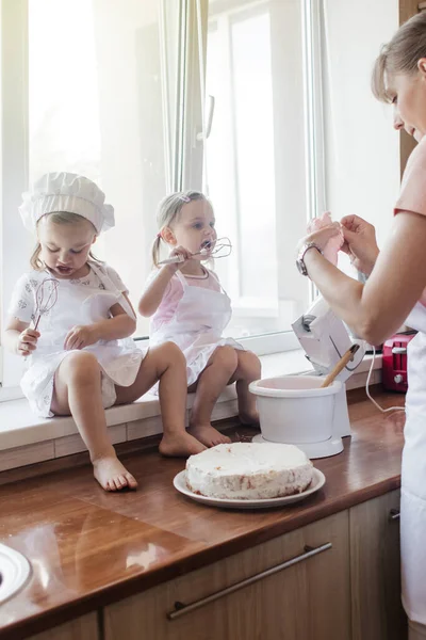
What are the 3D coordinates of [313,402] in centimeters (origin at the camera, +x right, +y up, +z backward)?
(23, -19, -171)

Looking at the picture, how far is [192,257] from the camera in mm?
1910

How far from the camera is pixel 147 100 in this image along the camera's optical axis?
222cm

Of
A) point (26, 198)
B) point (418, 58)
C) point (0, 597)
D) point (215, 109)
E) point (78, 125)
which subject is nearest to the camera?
point (0, 597)

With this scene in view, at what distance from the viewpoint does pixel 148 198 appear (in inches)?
88.8

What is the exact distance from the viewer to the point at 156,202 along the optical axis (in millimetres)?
2271

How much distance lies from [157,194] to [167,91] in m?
0.30

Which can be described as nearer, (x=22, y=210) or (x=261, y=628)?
(x=261, y=628)

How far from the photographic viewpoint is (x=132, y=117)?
7.21 ft

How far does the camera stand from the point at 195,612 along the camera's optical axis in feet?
3.87

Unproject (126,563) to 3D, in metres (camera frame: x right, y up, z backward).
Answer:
(-0.13, -0.36, -1.13)

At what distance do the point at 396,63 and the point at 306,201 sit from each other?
1577mm

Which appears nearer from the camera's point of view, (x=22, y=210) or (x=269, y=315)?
(x=22, y=210)

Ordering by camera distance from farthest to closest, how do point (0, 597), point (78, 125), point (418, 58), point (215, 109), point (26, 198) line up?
point (215, 109) > point (78, 125) > point (26, 198) > point (418, 58) > point (0, 597)

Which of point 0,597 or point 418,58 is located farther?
point 418,58

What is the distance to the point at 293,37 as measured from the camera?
2771 millimetres

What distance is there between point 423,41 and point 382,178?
1452 mm

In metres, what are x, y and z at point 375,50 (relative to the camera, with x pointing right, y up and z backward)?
(0.57, 0.94, -2.67)

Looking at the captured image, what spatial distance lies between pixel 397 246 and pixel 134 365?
78 centimetres

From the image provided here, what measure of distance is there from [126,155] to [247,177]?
0.61 metres

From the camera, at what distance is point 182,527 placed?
129cm

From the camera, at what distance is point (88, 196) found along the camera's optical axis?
1687 mm

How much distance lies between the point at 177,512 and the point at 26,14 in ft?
4.10
